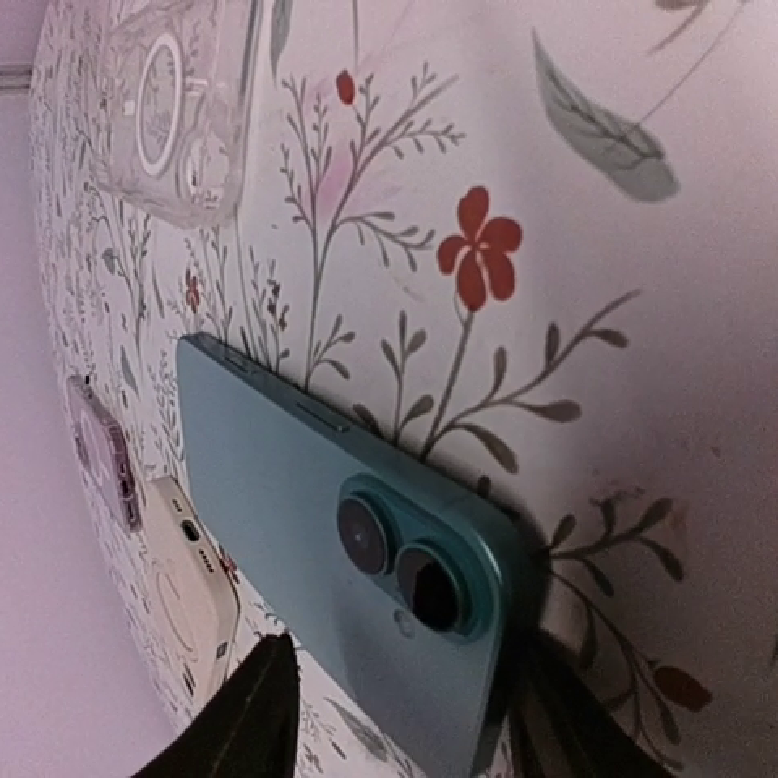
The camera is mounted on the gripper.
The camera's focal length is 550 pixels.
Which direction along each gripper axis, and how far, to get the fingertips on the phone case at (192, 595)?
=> Left by 9.1 centimetres / down by 8.8 centimetres / forward by 9.1 centimetres.
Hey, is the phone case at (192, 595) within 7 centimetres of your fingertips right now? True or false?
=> False.
